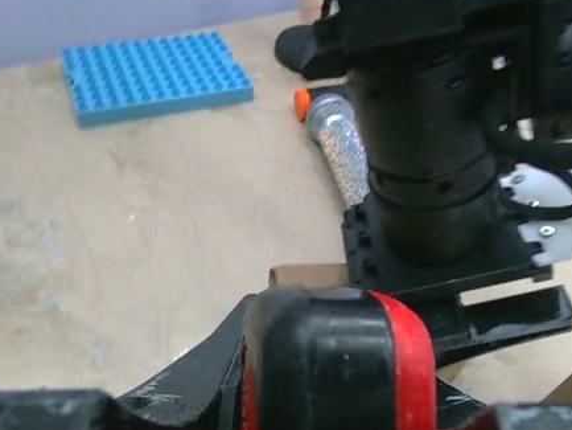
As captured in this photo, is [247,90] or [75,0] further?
[75,0]

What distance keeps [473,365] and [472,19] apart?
0.294 m

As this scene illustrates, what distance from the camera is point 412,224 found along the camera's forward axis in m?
0.222

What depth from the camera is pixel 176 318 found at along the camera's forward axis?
0.396 meters

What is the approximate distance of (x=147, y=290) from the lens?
412 millimetres

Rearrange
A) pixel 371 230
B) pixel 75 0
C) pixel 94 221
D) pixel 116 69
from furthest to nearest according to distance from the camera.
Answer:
1. pixel 75 0
2. pixel 116 69
3. pixel 94 221
4. pixel 371 230

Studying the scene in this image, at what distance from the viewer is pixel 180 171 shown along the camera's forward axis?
51.2 cm

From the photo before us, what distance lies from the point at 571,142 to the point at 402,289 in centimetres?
9.6

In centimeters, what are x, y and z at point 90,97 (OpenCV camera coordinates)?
(-20.2, -12.1, 55.1)

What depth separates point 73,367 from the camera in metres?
0.362

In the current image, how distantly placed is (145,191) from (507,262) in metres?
0.352

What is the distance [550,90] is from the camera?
0.172 m

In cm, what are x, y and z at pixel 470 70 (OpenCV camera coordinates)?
(6.3, -4.9, 17.6)

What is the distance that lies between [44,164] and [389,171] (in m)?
0.400

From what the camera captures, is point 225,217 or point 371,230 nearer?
point 371,230

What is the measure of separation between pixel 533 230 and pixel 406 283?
63 mm

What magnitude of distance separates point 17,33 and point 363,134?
1.924 feet

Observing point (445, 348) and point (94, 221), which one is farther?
point (94, 221)

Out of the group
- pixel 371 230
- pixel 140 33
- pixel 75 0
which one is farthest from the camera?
pixel 140 33

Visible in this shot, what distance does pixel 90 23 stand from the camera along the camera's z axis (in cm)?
68.0

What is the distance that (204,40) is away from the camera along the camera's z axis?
652 millimetres

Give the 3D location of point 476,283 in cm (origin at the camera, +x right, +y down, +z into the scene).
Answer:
(8.6, 3.1, 22.9)

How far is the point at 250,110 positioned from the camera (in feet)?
1.947
